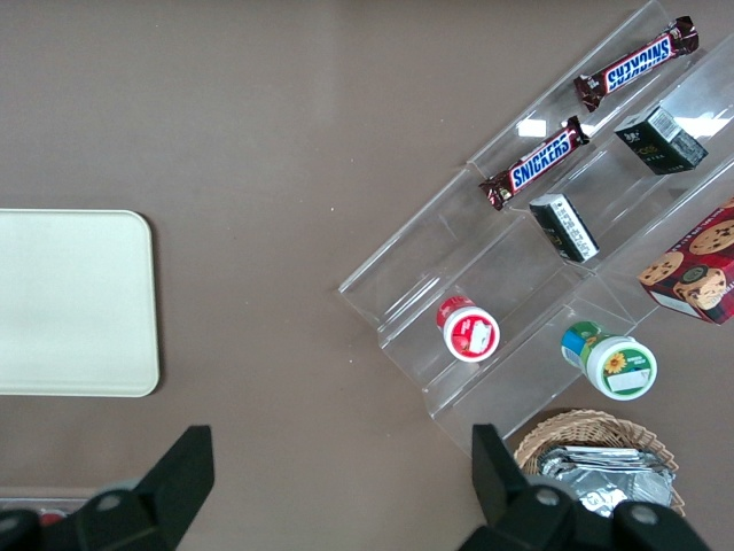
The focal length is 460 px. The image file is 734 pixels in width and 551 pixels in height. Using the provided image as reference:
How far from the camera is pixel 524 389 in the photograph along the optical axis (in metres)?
0.525

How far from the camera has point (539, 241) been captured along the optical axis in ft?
1.917

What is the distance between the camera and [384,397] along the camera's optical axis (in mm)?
619

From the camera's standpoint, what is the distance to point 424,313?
1.907 feet

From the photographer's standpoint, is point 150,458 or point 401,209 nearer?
point 401,209

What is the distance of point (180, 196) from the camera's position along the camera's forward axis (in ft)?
1.929

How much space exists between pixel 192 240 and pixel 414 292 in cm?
29.8

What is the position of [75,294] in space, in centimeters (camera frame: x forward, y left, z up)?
(61.2, 39.8, -3.0)

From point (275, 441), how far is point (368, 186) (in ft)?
1.220

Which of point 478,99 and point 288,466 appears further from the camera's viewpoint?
point 288,466

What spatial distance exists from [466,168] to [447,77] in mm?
112

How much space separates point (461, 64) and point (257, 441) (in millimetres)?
563

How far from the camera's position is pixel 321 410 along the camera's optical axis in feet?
2.047

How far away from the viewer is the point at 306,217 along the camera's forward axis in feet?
1.926

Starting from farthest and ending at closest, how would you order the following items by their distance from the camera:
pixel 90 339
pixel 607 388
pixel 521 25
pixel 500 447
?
pixel 90 339
pixel 521 25
pixel 607 388
pixel 500 447

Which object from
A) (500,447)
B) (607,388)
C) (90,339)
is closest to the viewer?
(500,447)

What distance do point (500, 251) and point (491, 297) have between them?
61 millimetres

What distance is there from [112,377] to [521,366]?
21.04 inches

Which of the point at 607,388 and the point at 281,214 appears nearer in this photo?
the point at 607,388

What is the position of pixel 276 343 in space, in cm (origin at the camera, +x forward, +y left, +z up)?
(61.2, 13.1, -9.6)

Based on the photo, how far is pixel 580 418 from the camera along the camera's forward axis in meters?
0.591

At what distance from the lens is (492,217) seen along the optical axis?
1.908ft

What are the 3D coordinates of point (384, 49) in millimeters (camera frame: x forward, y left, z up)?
(556, -13, 271)
